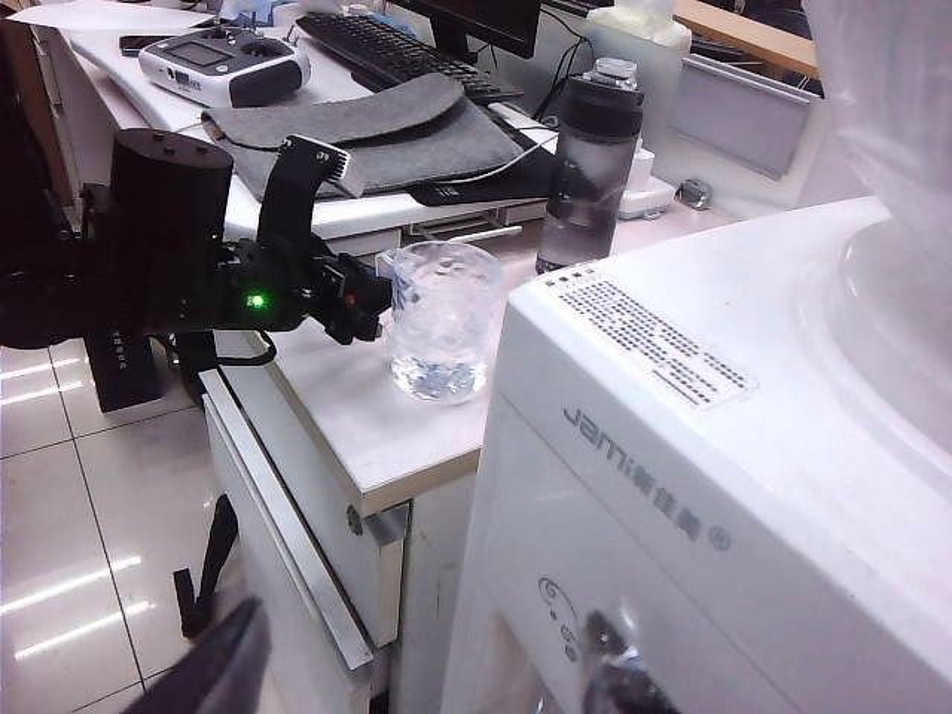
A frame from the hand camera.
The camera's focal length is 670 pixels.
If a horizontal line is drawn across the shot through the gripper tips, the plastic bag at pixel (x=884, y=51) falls above it.
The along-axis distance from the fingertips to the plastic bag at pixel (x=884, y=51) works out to 0.124 metres.
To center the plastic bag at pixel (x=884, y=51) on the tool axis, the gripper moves 0.106 metres right and 0.058 metres up.
